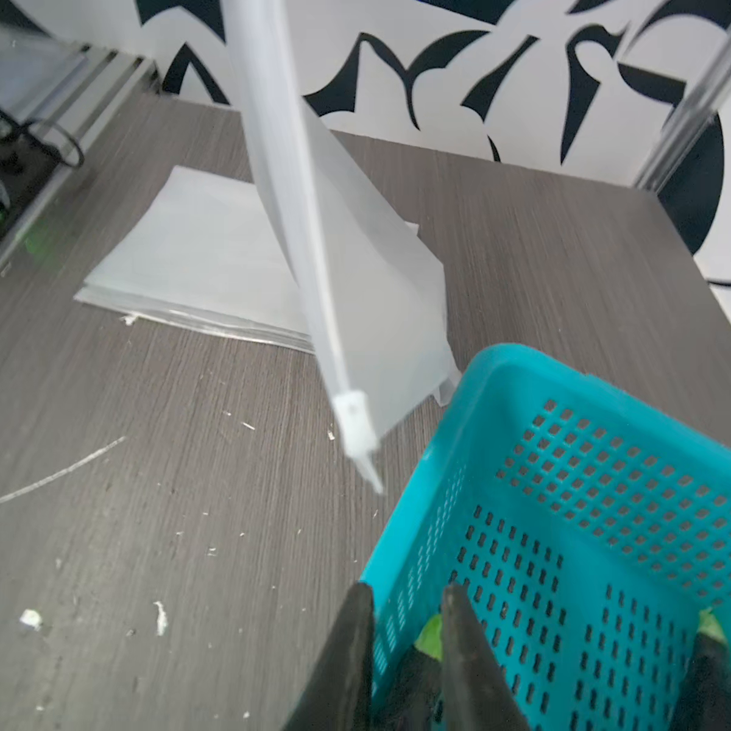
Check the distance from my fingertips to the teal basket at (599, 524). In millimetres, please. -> 221 mm.
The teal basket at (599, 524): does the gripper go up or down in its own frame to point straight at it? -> Down.
